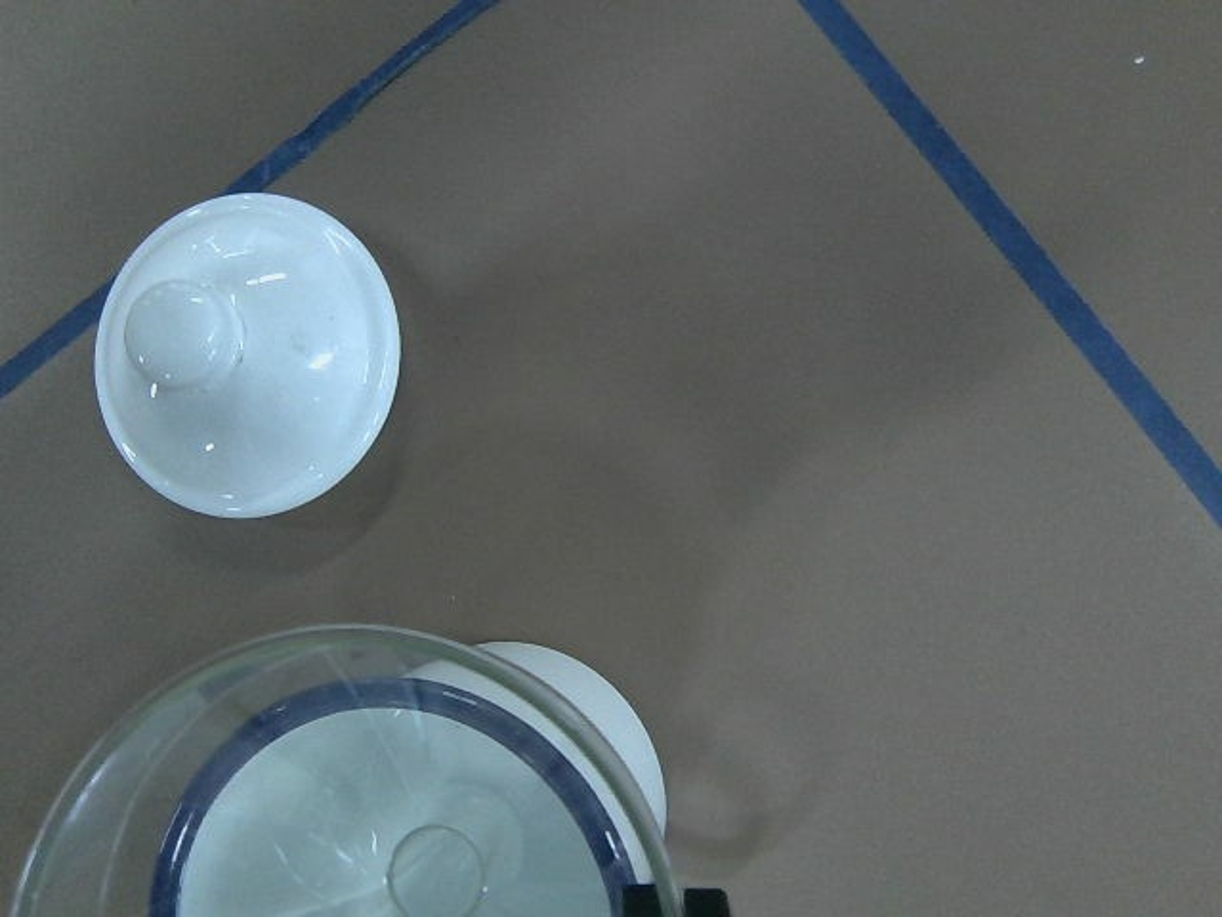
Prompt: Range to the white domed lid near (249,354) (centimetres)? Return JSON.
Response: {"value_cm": 27.1}

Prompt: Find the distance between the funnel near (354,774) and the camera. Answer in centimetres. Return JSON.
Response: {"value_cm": 19.3}

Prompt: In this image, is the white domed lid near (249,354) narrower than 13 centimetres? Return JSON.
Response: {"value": true}

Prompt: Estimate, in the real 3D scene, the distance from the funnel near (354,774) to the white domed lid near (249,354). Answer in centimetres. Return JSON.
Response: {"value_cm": 13.9}

